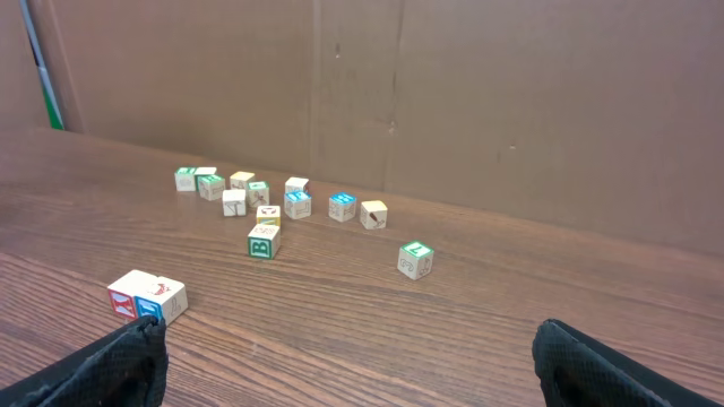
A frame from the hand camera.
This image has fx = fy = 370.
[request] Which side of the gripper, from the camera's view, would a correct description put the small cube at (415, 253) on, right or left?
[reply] Right.
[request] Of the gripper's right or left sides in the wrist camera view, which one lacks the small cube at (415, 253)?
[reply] Left.
